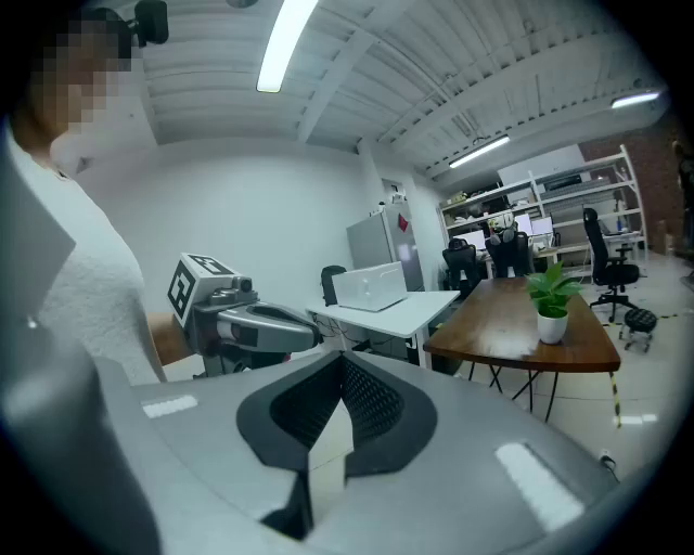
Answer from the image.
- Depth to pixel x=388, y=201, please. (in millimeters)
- Approximately 2116 millimeters.
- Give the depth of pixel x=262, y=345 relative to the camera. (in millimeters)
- Approximately 150 millimeters.
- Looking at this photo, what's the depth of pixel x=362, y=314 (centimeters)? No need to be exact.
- Approximately 99 centimeters.
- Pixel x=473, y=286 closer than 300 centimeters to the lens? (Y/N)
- Y.
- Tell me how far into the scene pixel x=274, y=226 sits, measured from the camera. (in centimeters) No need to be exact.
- Approximately 154 centimeters.
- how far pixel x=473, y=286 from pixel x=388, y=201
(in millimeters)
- Approximately 1835 millimeters.
